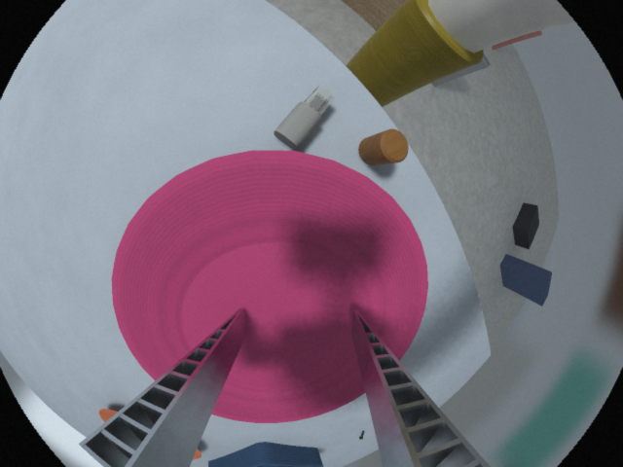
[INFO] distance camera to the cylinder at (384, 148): 92 millimetres.
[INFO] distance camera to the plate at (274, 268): 118 millimetres.
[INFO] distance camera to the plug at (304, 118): 92 millimetres.
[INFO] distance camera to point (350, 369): 150 millimetres.
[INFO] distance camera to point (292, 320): 129 millimetres.
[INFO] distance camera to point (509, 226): 1652 millimetres.
